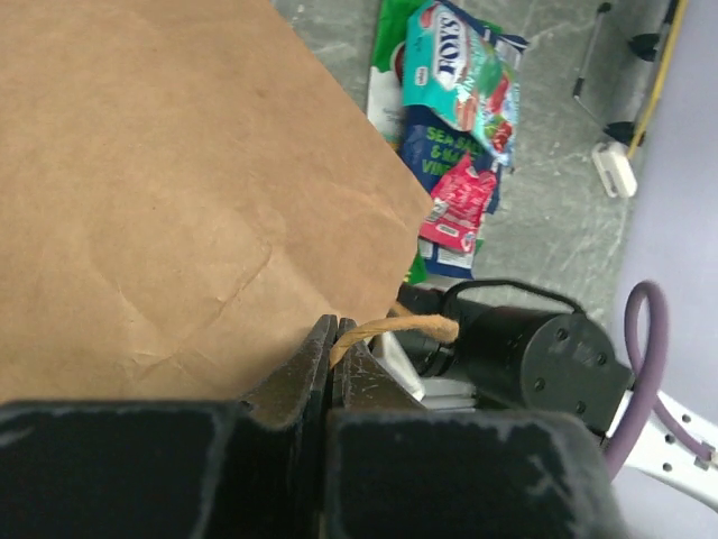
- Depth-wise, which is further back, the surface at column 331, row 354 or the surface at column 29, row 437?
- the surface at column 331, row 354
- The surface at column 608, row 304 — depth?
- about 80.6 centimeters
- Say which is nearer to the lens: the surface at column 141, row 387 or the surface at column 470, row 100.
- the surface at column 141, row 387
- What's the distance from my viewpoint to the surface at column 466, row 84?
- about 42.9 centimeters
